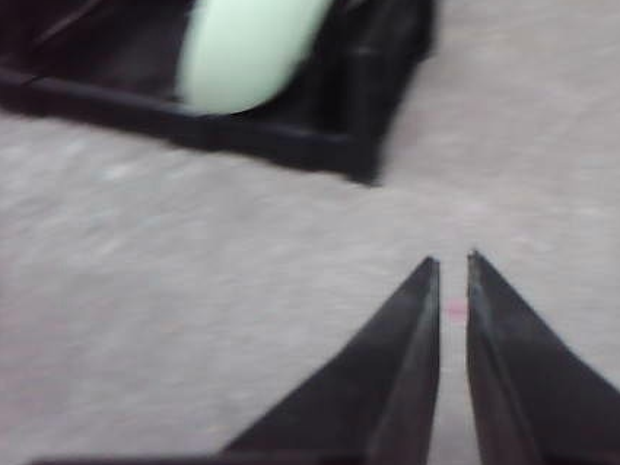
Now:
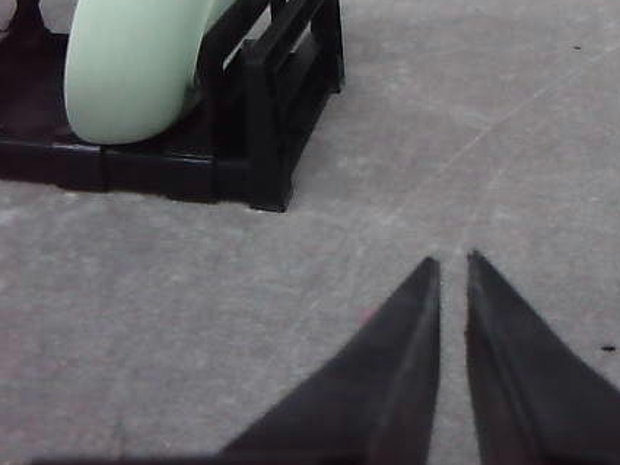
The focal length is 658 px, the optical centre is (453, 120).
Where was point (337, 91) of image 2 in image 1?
[430, 56]
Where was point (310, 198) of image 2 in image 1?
[401, 175]
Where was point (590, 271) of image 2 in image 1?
out of view
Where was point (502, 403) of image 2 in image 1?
on the gripper
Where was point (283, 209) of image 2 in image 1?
[377, 184]
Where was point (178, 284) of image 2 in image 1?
[279, 255]
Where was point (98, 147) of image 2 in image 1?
[207, 113]
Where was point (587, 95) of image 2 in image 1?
out of view
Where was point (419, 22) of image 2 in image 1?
out of view
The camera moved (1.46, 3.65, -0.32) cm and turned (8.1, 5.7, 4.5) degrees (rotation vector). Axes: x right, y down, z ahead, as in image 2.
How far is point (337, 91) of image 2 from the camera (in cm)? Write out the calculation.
In image 1: (430, 56)
Lens distortion: small
Corrected for the turn = (430, 56) rotated by (-8.1, -5.7, -4.5) degrees = (363, 154)
Shift in y = 154 − 91 = 63 px
Pixels from centre = 154 − 120 = 34 px
Depth = (focal length × move down − pixels from centre × move ahead) / shift = (658 × 3.65 − 34 × (-0.32)) / 63 = (2401.7 − (-10.88)) / 63 = 2412.58 / 63 = 38.3 cm
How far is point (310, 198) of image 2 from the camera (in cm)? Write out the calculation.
In image 1: (401, 175)
Lens distortion: small
Corrected for the turn = (401, 175) rotated by (-8.1, -5.7, -4.5) degrees = (341, 278)
Shift in y = 278 − 198 = 80 px
Pixels from centre = 278 − 120 = 158 px
Depth = (focal length × move down − pixels from centre × move ahead) / shift = (658 × 3.65 − 158 × (-0.32)) / 80 = (2401.7 − (-50.56)) / 80 = 2452.26 / 80 = 30.7 cm
